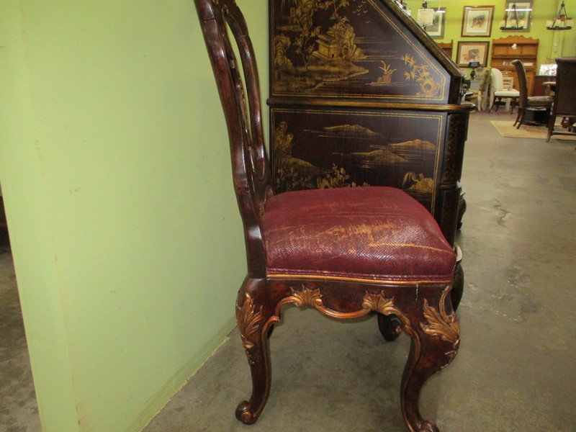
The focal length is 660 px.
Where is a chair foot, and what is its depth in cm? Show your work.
Pixel: (255, 354)
Edges: (245, 291), (255, 422)
Span in the image = sqrt((255 - 245)**2 + (422 - 291)**2) = 131 px
True span ~ 34.9 cm
Depth = focal length * true span / span in the image = 660 * 34.9 / 131 = 175.8 cm
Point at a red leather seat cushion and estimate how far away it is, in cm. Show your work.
Pixel: (355, 235)
Edges: (263, 225), (453, 250)
Span in the image = sqrt((453 - 263)**2 + (250 - 225)**2) = 192 px
True span ~ 49.5 cm
Depth = focal length * true span / span in the image = 660 * 49.5 / 192 = 170.2 cm
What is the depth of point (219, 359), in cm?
196.9
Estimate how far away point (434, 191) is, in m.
2.002
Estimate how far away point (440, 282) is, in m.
1.695
